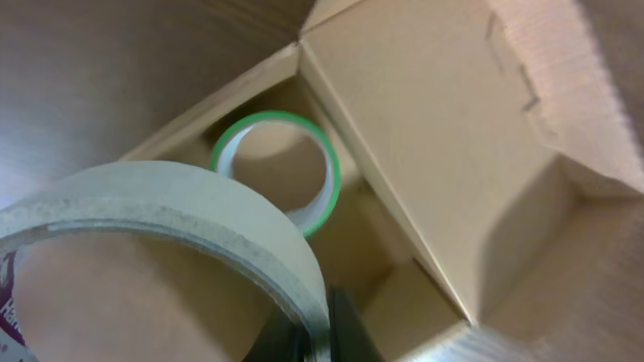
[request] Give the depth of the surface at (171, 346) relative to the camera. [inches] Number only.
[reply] 11.9
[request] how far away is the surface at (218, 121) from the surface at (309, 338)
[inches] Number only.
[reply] 8.7
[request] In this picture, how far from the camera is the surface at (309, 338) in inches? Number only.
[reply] 3.0
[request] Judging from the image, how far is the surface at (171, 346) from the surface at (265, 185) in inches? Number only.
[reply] 6.8
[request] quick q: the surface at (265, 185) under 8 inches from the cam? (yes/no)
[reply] no
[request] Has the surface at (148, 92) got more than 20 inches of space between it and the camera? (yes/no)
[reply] no
